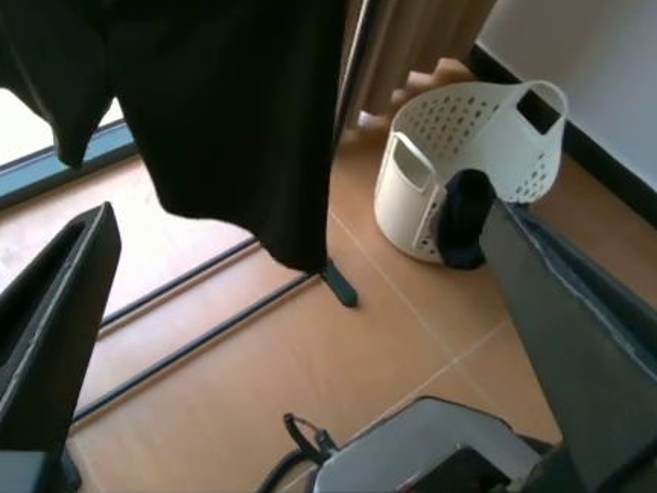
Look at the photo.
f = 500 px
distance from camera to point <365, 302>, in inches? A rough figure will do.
Approximately 52in.
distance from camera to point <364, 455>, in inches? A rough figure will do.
Approximately 36in.
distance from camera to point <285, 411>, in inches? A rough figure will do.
Approximately 44in.
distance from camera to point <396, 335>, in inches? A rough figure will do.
Approximately 51in.
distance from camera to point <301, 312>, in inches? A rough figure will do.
Approximately 49in.
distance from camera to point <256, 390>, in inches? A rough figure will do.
Approximately 45in.
